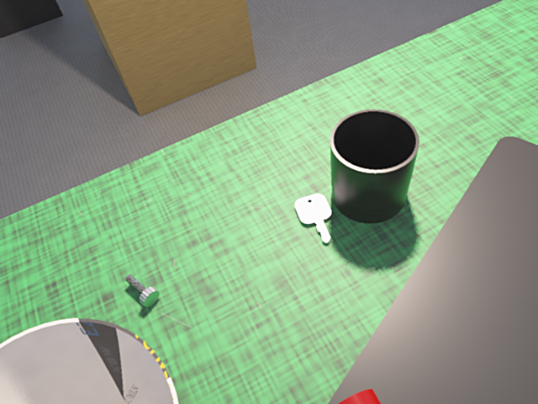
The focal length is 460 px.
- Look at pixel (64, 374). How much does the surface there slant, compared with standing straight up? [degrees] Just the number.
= 29
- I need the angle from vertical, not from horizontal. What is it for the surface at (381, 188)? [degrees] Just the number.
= 1
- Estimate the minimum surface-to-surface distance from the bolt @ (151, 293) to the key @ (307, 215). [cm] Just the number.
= 12
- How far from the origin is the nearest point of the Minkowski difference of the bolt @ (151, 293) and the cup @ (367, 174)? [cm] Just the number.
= 15
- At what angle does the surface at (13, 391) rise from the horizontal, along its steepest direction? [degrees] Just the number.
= 62
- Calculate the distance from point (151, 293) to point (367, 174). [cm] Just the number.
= 18
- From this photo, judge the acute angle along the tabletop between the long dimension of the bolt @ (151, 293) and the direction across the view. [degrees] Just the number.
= 41
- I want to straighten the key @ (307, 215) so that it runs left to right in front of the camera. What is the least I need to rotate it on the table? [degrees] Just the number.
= 74
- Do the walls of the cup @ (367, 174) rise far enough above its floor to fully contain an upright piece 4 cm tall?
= Yes.
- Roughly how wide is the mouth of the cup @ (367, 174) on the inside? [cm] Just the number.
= 6
